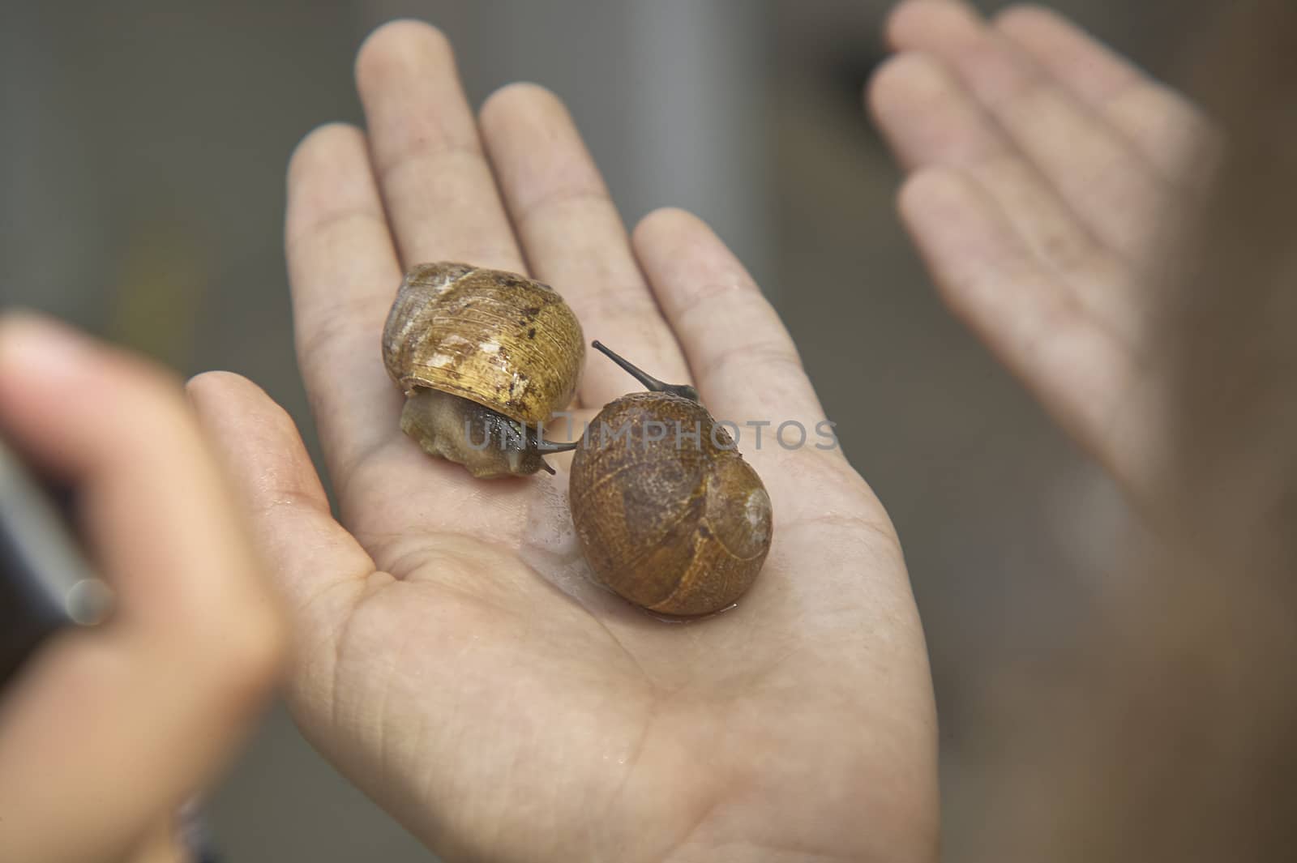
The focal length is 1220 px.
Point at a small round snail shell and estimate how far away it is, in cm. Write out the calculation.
Pixel: (667, 503)
Opposite edges: (597, 342), (711, 612)
Apparent span = sqrt((711 - 597)^2 + (612 - 342)^2) = 293 px
Actual span: about 3.8 cm
Distance from the camera = focal length * actual span / apparent span = 1220 * 3.8 / 293 = 15.8 cm
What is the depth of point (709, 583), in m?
0.157
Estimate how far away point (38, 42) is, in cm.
18.1
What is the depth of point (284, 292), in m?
0.199
